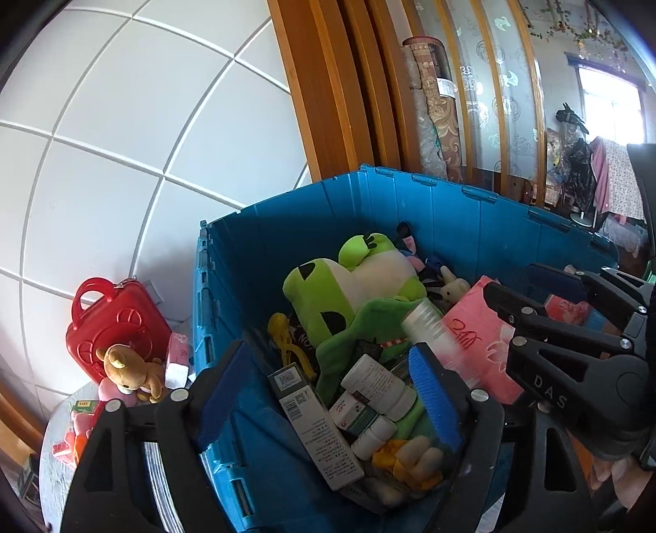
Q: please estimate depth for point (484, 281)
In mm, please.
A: 222 mm.
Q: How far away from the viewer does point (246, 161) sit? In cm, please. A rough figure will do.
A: 68 cm.
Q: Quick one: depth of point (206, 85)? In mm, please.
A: 503 mm.
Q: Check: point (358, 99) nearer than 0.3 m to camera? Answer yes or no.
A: No.
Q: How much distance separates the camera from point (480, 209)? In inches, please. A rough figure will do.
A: 12 in.
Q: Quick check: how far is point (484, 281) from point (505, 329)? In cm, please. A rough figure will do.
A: 6 cm.
